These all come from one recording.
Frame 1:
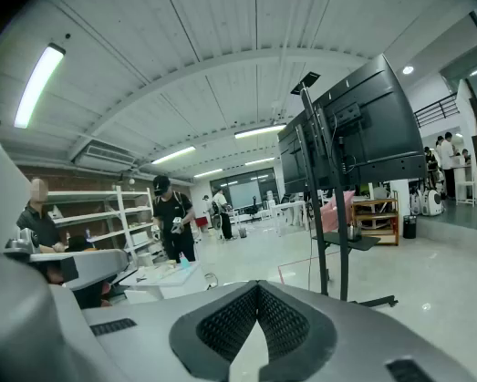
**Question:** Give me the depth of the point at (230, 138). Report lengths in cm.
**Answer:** 407 cm

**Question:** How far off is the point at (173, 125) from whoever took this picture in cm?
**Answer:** 279 cm

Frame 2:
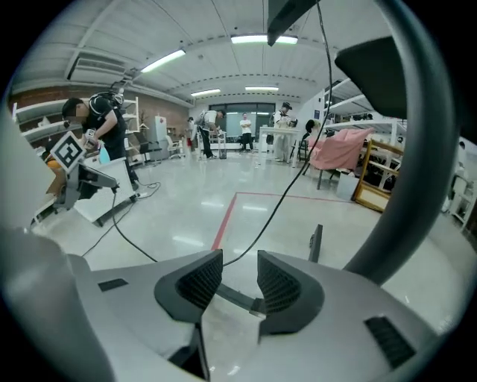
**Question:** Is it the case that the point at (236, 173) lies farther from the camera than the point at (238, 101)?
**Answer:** no

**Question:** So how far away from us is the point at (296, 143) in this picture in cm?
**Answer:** 204 cm

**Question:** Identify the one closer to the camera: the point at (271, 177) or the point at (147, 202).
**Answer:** the point at (147, 202)

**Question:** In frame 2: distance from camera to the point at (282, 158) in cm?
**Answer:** 287 cm

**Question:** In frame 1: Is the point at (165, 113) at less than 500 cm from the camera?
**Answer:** yes

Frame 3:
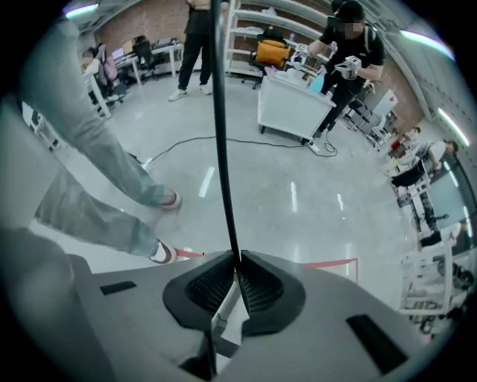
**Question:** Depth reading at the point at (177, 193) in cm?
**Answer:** 54 cm

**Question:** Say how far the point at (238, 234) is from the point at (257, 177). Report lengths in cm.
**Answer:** 34 cm

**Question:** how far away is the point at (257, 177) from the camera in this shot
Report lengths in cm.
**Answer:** 66 cm

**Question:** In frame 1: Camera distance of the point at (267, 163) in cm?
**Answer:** 560 cm

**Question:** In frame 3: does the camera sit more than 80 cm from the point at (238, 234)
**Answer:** no

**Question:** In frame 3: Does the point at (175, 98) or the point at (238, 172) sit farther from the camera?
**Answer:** the point at (175, 98)

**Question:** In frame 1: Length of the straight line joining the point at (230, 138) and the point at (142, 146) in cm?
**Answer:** 234 cm

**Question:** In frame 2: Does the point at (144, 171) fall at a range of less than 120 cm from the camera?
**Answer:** no

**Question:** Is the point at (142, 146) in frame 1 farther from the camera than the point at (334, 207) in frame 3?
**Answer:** yes

